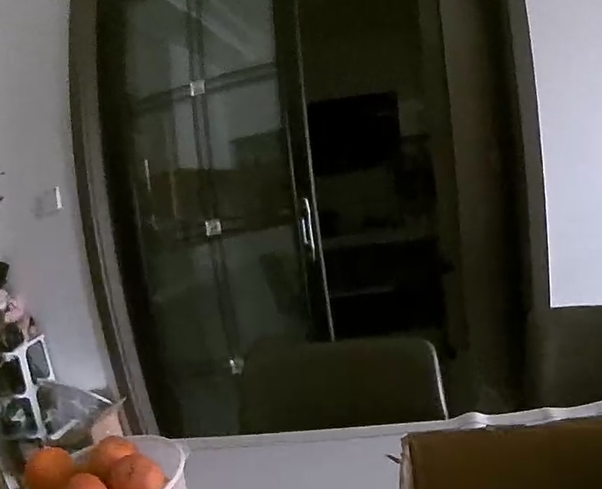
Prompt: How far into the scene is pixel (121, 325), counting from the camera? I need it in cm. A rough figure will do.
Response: The depth is 184 cm.

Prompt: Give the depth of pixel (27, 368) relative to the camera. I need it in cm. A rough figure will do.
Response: I'd estimate 173 cm.

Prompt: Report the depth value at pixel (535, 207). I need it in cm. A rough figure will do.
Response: Close to 146 cm.

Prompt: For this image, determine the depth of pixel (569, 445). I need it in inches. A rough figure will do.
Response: Close to 15 in.

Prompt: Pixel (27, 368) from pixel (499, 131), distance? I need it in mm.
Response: ~1899 mm

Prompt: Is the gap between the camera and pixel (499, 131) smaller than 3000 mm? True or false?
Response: True.

